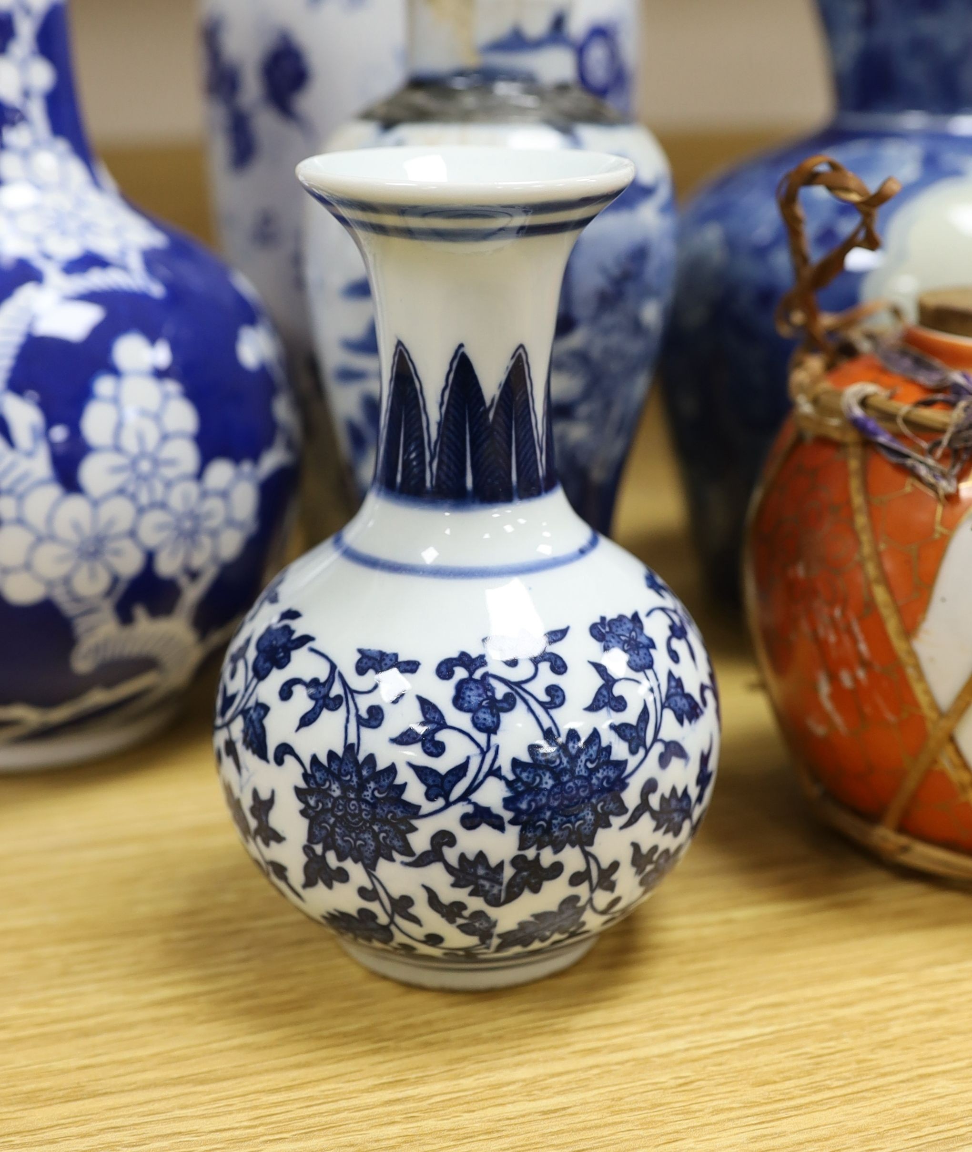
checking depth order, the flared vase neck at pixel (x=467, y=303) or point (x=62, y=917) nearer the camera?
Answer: flared vase neck at pixel (x=467, y=303)
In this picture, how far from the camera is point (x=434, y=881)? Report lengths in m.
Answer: 0.457
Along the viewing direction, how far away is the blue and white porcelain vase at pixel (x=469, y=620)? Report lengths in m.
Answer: 0.463
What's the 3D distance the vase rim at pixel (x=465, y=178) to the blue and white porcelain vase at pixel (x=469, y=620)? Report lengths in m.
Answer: 0.098
